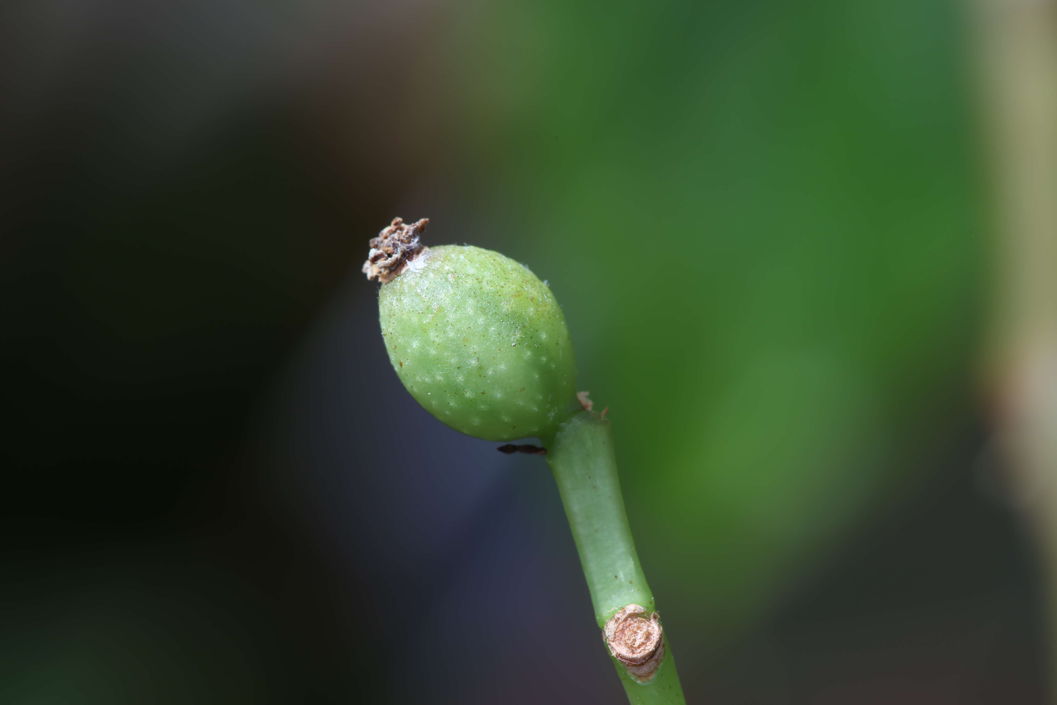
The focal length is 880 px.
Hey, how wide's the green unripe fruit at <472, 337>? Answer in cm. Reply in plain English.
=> The green unripe fruit at <472, 337> is approximately 0.8 centimetres in width.
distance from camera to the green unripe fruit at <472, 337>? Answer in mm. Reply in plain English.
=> The depth of the green unripe fruit at <472, 337> is 40 millimetres.
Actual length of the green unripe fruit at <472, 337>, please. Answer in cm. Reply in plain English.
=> The longest visible dimension of the green unripe fruit at <472, 337> is 1.2 centimetres.
